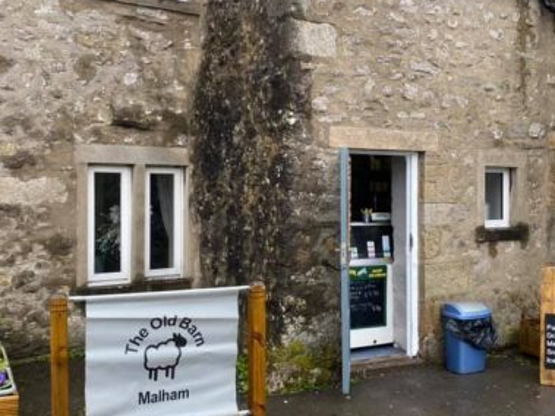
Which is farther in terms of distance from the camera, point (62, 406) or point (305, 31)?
point (305, 31)

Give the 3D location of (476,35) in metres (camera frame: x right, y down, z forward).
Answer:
(2.20, -1.90, 6.92)

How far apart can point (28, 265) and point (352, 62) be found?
3883 mm

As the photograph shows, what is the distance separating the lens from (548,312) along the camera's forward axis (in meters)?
6.07

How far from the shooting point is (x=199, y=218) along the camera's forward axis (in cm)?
731

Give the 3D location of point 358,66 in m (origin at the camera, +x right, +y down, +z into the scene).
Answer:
(0.78, -1.37, 6.13)

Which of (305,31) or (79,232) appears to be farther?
(79,232)

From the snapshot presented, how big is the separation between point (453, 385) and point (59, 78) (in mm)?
5036

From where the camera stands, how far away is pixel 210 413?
4562mm

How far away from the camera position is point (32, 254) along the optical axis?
672 centimetres

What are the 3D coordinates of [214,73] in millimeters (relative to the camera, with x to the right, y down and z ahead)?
(-678, -1453, 6940)

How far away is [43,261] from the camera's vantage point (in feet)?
22.2

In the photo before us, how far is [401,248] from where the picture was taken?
6.90 m

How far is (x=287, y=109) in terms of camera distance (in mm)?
5718

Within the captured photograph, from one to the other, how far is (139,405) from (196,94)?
394 cm

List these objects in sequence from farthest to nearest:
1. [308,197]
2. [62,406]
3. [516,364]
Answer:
1. [516,364]
2. [308,197]
3. [62,406]

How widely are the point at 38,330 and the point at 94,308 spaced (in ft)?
9.59

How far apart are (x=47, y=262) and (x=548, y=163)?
227 inches

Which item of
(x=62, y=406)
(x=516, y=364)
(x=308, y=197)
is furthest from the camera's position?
(x=516, y=364)

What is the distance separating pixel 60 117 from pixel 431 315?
4.41m

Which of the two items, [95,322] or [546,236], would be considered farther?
[546,236]

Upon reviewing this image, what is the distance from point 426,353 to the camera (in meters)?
6.68

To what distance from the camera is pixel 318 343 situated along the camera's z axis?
5801 millimetres
